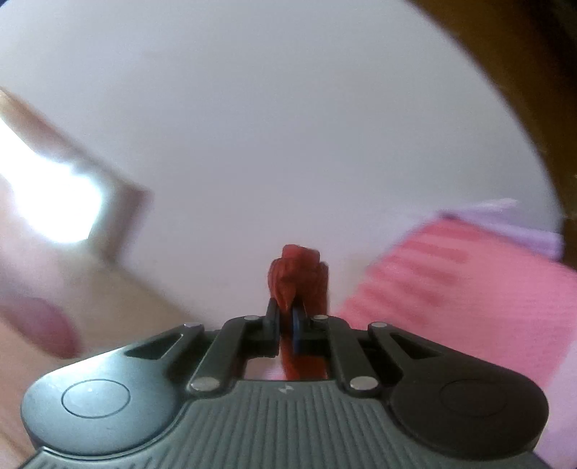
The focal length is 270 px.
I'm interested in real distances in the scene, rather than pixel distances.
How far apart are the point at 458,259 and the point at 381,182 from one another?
17.4 cm

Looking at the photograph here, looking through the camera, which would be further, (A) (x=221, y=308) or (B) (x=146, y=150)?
(A) (x=221, y=308)

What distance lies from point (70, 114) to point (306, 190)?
410 mm

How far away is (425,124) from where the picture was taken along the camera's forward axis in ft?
1.152

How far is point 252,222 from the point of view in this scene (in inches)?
14.50

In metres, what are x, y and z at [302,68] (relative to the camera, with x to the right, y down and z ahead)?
(0.025, -0.250, 0.322)

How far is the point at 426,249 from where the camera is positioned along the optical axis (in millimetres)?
291

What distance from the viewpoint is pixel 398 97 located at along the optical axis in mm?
340

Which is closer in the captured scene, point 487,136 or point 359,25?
point 359,25

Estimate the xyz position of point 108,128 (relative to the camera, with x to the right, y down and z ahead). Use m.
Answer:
(-0.265, -0.176, 0.313)

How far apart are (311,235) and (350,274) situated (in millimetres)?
85

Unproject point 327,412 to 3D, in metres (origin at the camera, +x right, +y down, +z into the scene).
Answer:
(0.009, 0.034, 0.048)

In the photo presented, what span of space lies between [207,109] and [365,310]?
0.342 metres

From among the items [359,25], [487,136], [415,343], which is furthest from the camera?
[487,136]

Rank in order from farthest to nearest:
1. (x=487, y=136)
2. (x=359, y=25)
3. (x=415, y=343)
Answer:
1. (x=487, y=136)
2. (x=359, y=25)
3. (x=415, y=343)

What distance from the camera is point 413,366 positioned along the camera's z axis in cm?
6.0

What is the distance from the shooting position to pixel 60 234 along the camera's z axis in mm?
323

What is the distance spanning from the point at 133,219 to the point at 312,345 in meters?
0.355

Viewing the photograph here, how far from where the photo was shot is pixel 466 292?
0.672 feet

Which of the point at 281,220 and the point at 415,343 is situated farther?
the point at 281,220

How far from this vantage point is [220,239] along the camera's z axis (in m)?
0.370

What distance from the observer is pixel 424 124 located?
35.1 cm

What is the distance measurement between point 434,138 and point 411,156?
0.191 ft
